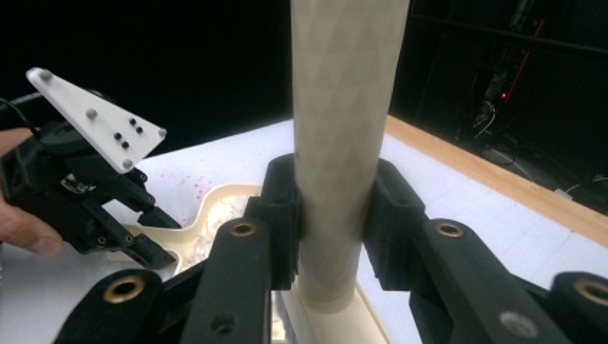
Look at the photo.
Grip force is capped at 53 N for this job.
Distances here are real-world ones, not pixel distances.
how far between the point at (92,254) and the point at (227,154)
about 20.6 cm
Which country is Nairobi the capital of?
Kenya
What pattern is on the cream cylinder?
It has a faceted pattern of diamonds and triangles.
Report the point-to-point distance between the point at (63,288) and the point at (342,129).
about 30.0 cm
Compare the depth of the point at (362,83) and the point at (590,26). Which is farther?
the point at (590,26)
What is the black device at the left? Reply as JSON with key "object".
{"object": "gripper"}
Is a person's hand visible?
Yes, part of a hand is visible at the left edge.
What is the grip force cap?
53 N
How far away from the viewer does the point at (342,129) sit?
about 7.2 cm
